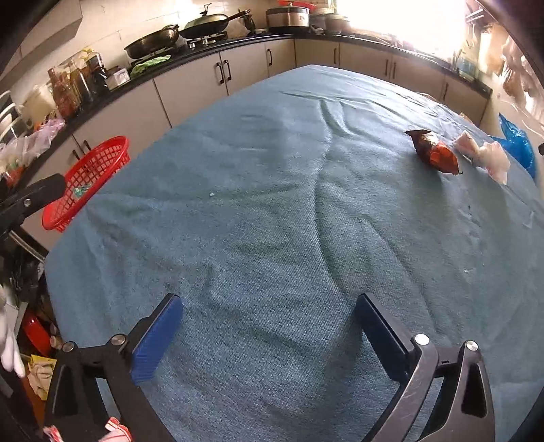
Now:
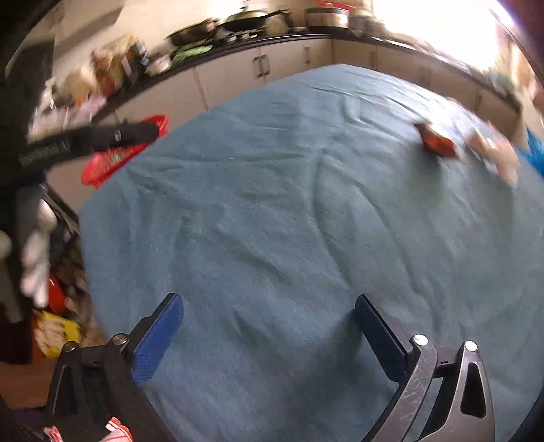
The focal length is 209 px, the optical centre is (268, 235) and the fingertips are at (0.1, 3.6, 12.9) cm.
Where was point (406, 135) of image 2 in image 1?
[401, 146]
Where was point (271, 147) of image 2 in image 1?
[256, 176]
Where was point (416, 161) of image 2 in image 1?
[418, 177]
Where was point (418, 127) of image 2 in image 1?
[410, 134]
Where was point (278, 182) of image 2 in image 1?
[275, 226]
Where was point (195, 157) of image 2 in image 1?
[165, 194]
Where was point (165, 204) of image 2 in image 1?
[138, 260]
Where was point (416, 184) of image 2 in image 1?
[421, 204]
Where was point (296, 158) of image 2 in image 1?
[290, 190]
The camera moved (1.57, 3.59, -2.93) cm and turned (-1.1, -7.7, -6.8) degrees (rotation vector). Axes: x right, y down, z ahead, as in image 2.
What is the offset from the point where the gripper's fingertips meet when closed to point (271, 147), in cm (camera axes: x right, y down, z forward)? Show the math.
Same point in image 1: (256, 176)
Lens distortion: too large to triangulate
Depth by eye ≈ 19.6 cm
Right of the camera ≈ 0.3 cm
Down from the camera ≈ -8.7 cm
Offset = (right, down, depth) − fingertips = (0.3, -8.7, 19.6) − (0.1, 3.6, 12.9) = (0.2, -12.3, 6.7) cm
Between the fingers? no
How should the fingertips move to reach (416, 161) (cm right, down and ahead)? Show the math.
Same point in image 1: (418, 177)
Lens distortion: significant, but it mostly cancels in the depth
With the camera's turn undone = (418, 177) rotated by (1.1, 7.7, 6.8) degrees = (474, 188)
Shift in x = 474 − 416 = 58 px
Pixels from centre = 474 − 268 = 206 px
Depth = (focal length × move right − pixels from centre × move ahead) / shift = (209 × 1.57 − 206 × (-2.93)) / 58 = (328.13 − (-603.58)) / 58 = 931.71 / 58 = 16.1 cm
Right of the camera ≈ 14.8 cm
Down from the camera ≈ -7.4 cm
Offset = (right, down, depth) − fingertips = (14.8, -7.4, 16.1) − (0.1, 3.6, 12.9) = (14.7, -11.0, 3.2) cm
Between the fingers? no
